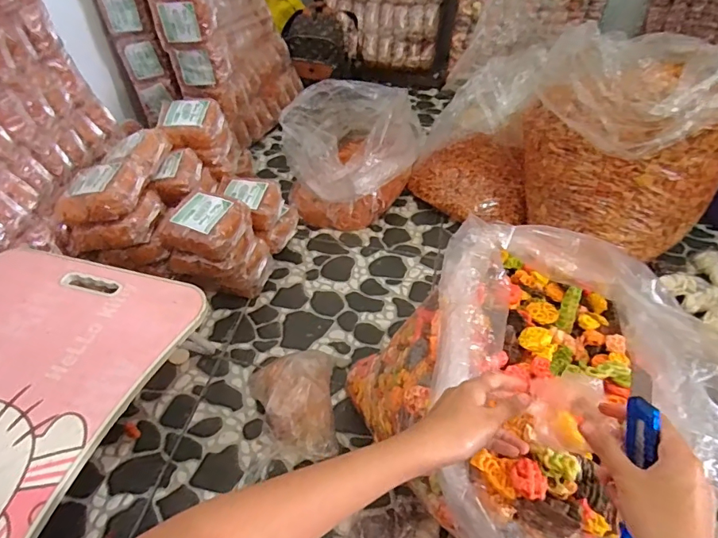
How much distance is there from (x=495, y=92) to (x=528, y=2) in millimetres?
556

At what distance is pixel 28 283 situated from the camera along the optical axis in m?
0.663

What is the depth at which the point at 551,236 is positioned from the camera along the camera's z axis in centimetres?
60.1

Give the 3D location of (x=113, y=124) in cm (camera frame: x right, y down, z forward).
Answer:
(-56.2, -32.9, 101.3)

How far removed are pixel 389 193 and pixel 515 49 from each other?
2.357 feet

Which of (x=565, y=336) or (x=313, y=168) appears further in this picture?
(x=313, y=168)

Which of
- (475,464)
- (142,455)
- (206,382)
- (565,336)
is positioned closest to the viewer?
(475,464)

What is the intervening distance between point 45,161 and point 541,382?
3.062 feet

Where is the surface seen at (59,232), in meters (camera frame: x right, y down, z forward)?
(-0.561, -0.069, 0.826)

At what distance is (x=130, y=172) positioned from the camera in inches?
33.45

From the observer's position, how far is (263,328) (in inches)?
37.14

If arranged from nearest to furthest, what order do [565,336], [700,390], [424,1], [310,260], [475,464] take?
[475,464] → [700,390] → [565,336] → [310,260] → [424,1]

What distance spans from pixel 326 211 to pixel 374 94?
1.084 ft

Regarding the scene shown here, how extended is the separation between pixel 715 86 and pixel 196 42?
1054 mm

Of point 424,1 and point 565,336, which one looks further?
point 424,1

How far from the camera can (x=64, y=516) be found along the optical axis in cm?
66.1

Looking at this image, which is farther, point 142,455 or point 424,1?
point 424,1

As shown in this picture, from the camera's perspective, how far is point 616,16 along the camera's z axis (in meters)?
1.621

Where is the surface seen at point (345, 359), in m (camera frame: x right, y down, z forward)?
(-0.027, 0.177, 0.897)

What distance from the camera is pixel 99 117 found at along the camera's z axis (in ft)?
3.213

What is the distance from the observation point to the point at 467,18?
150.7 cm

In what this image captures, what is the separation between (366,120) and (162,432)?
0.964m

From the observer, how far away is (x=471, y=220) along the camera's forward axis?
1.960 feet
